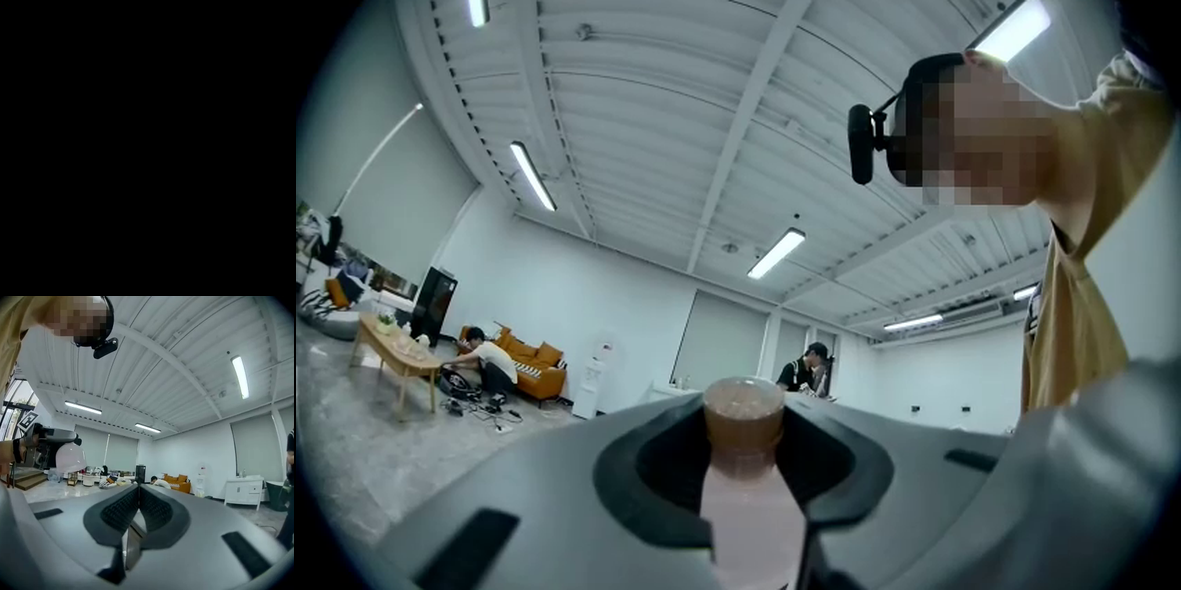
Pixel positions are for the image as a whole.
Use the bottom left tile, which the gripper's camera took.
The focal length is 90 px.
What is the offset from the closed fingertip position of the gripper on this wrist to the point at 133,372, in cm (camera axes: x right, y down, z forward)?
(-21.7, -144.8, 130.0)

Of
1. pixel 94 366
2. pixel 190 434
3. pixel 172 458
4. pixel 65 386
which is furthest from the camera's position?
pixel 172 458

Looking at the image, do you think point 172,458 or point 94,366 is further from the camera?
point 172,458

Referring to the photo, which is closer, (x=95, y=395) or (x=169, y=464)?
(x=95, y=395)

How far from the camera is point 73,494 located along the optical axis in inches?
69.59

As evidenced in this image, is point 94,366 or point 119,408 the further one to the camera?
point 119,408

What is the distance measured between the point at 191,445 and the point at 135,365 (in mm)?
3311

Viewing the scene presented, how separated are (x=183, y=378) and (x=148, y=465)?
14.499ft

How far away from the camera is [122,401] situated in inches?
91.02

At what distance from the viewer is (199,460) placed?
9.879 feet

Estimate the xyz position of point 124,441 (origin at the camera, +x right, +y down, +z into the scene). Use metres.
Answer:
(-1.204, -0.078, 4.619)

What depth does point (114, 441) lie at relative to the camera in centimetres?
432.5

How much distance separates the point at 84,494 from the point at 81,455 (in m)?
2.956

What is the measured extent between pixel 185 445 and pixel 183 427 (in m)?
0.809

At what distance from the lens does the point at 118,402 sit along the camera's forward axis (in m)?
2.326

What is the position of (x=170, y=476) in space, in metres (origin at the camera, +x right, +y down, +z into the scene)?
(1.080, 1.532, 3.812)

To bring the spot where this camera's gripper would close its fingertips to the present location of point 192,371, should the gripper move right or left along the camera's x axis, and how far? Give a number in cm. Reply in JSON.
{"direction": "right", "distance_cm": 93.3}

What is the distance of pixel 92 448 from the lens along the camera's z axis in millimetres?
3684

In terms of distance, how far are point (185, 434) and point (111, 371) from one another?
3.556 meters

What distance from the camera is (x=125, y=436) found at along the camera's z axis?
182.66 inches

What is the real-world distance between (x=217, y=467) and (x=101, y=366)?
411.5 cm

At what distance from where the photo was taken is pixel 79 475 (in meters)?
2.946

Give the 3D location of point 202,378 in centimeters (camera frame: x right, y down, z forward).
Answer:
(119.5, -132.4, 141.1)

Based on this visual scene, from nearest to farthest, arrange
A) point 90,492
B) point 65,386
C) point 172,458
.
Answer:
point 65,386, point 90,492, point 172,458

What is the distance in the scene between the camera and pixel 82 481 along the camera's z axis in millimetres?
2824

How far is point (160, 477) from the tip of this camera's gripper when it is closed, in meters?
4.418

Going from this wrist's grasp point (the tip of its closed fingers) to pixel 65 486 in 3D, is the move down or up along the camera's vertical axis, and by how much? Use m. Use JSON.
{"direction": "down", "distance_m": 1.459}
